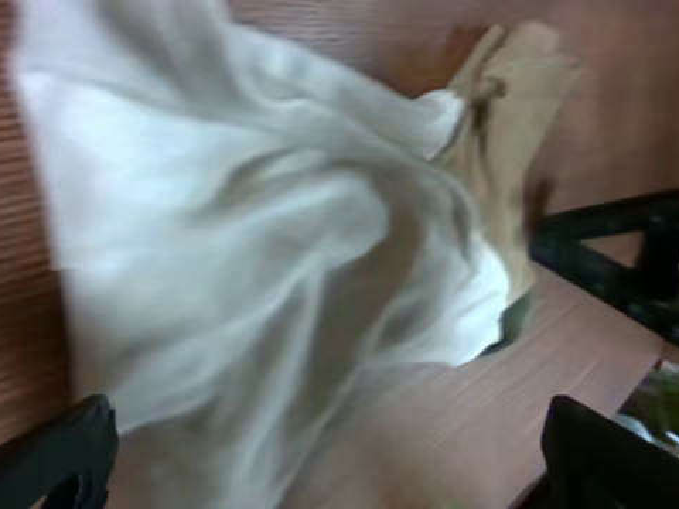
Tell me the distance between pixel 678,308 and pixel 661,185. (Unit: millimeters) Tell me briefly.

The distance separating pixel 678,308 and pixel 661,185 is roughly 343 mm.

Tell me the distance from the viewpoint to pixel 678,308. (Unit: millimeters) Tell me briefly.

The distance from the camera to pixel 678,308 is 177 mm.

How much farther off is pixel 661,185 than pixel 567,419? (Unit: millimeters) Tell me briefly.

Compared with pixel 567,419, pixel 661,185 is farther from the lens by 366 mm.

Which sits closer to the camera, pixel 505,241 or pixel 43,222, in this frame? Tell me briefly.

Measured from the camera, the closer of pixel 505,241 and pixel 43,222 is pixel 43,222.

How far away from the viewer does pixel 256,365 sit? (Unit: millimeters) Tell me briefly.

Pixel 256,365 is at a depth of 153 mm.

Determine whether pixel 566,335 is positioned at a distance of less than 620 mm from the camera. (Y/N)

Y

